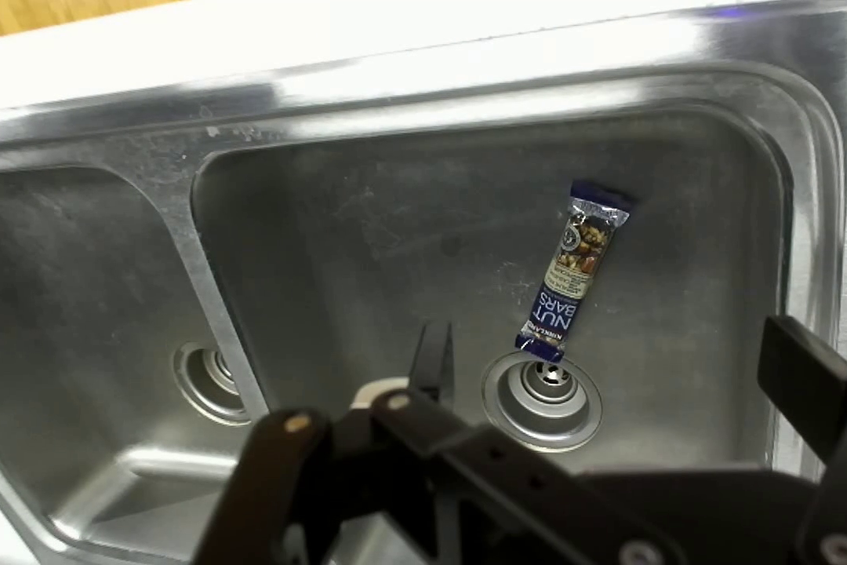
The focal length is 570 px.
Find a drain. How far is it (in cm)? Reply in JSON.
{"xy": [540, 395], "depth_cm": 54.6}
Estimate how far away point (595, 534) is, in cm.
7.5
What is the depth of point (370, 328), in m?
0.539
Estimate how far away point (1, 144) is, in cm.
38.6
